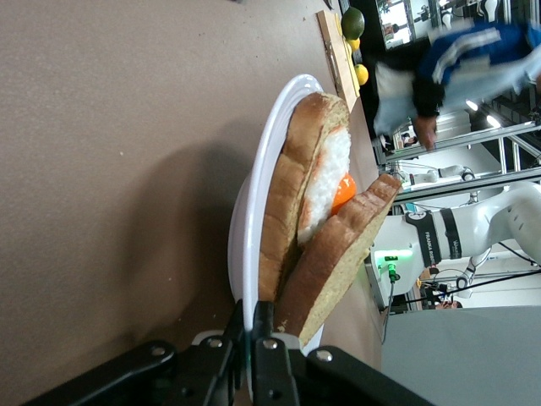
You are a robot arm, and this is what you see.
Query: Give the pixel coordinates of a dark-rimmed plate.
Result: This photo doesn't show any dark-rimmed plate.
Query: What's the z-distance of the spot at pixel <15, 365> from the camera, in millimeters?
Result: 99 millimeters.
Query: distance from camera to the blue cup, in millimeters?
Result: There isn't a blue cup in this view.
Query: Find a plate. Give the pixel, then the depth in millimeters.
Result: <262, 203>, 155 millimeters
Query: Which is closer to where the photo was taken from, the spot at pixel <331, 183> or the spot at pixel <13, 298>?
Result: The spot at pixel <13, 298>.
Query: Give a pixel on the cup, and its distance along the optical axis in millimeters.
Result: I don't see any cup in this image.
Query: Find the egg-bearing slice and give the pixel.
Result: <292, 182>
